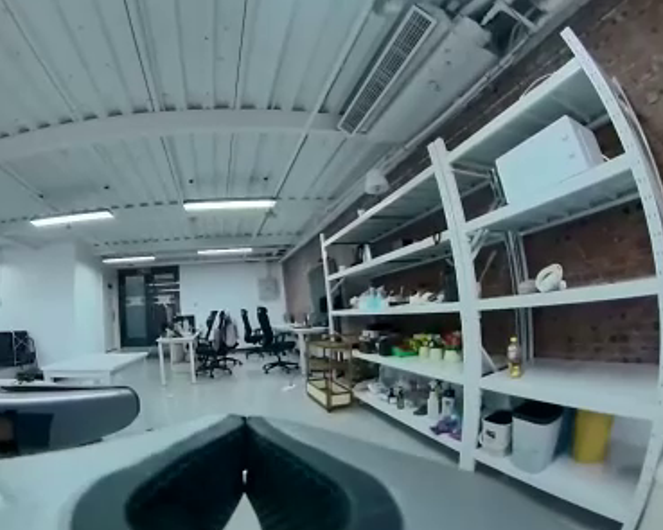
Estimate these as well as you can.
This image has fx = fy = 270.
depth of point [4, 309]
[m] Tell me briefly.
About 2.71 metres from the camera.
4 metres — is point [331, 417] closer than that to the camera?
yes
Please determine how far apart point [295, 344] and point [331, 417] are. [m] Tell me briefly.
That's roughly 2.46 metres.
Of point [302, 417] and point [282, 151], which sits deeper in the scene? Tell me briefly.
Point [282, 151] is the more distant one.
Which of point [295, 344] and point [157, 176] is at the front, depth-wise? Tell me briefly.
That would be point [157, 176].
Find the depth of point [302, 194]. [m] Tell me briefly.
Approximately 4.29 metres.
